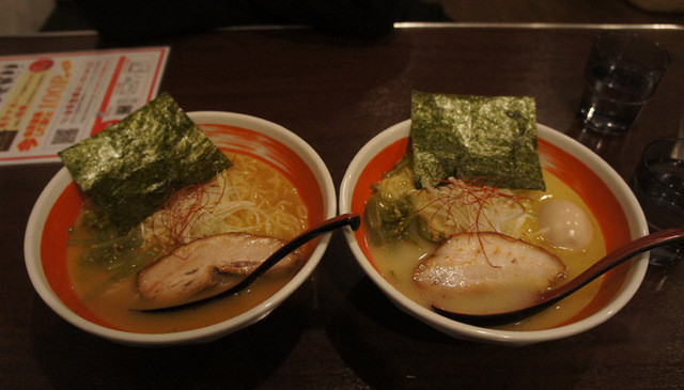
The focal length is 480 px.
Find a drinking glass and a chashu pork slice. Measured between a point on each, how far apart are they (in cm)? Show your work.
Drinking glass: at (620, 80), depth ≈ 46.0 cm
Chashu pork slice: at (207, 265), depth ≈ 30.3 cm
Gap across the image ≈ 38.1 cm
Depth gap = 46.0 − 30.3 = 15.7 cm
Distance = √(gap across the image² + depth gap²) = √(38.1² + 15.7²) = 41.2 cm
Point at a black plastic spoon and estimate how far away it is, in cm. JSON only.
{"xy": [268, 262], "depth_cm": 28.4}
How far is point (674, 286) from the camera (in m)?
0.337
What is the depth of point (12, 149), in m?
0.426
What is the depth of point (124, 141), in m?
0.342
